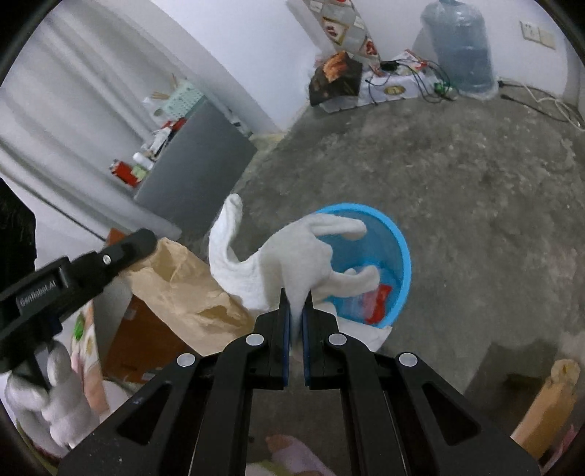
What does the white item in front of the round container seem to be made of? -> It seems to be made of soft fabric.
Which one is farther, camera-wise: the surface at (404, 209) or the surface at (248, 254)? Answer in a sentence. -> Of the surface at (404, 209) and the surface at (248, 254), the camera is farther from the surface at (248, 254).
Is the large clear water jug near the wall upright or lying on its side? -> The jug is standing upright on the floor.
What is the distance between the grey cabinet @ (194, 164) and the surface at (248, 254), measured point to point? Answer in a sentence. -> A string stretched from the grey cabinet @ (194, 164) to the surface at (248, 254) would measure 48.5 centimetres.
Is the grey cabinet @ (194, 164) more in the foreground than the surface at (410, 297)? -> No
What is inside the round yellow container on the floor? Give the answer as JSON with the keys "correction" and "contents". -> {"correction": "The round container is blue, not yellow.", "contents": "something red is visible inside, partly hidden by the white item in front"}
